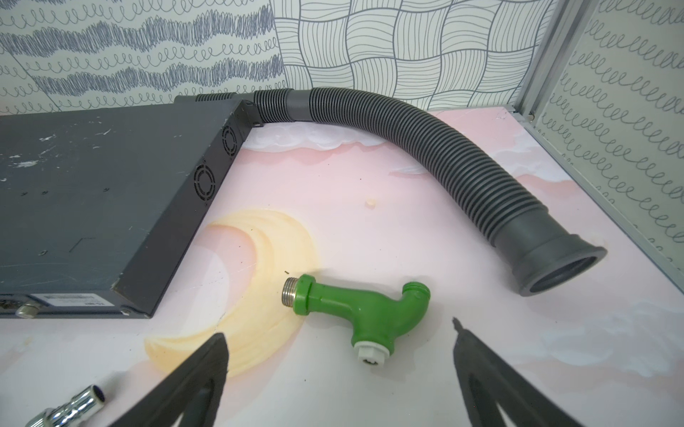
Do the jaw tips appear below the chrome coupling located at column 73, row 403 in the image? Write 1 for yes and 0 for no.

0

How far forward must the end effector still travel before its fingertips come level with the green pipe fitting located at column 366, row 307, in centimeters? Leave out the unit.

5.6

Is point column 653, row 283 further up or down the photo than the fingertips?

up

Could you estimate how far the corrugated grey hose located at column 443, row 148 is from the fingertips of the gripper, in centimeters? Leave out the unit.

21.0

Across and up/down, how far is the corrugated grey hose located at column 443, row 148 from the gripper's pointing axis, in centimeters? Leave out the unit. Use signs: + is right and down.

[+10.4, -3.2]

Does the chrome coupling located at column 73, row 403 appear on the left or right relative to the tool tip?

left

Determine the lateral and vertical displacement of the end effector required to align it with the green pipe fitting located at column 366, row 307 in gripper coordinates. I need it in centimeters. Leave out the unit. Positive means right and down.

[+1.8, +4.1]

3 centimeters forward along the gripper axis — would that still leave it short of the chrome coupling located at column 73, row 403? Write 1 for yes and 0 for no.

0

